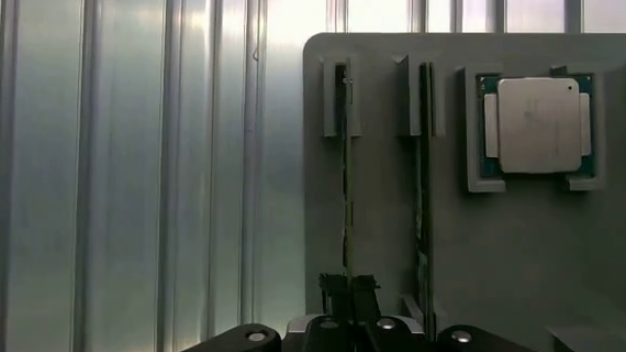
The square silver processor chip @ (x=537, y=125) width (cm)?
3.7 centimetres
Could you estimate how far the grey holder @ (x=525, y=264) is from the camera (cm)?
20.4 centimetres
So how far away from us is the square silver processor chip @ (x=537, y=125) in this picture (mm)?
193 millimetres
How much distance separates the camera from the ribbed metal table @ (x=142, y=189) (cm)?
20.7 centimetres
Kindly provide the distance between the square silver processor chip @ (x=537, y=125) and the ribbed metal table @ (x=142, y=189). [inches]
7.3 inches
